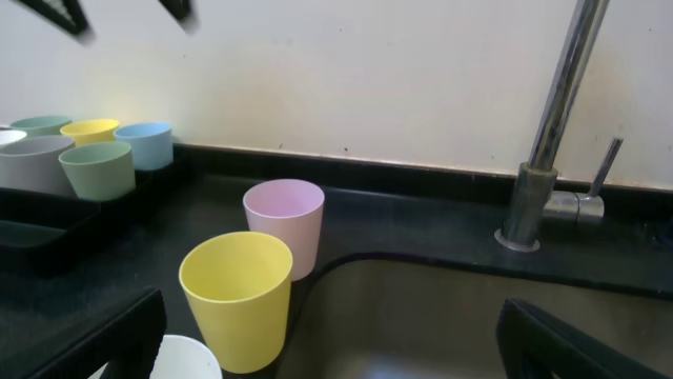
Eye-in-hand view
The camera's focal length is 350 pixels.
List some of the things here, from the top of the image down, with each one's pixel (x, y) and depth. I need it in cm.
- green cup: [36, 126]; 51.6 cm
- yellow cup: [85, 132]; 50.2 cm
- blue cup: [151, 143]; 46.8 cm
- gray cup: [32, 163]; 40.1 cm
- green cup: [98, 172]; 38.7 cm
- metal faucet: [534, 198]; 35.4 cm
- pink cup: [290, 211]; 35.4 cm
- black tray: [41, 234]; 41.0 cm
- yellow cup: [236, 286]; 27.0 cm
- metal sink: [373, 319]; 38.6 cm

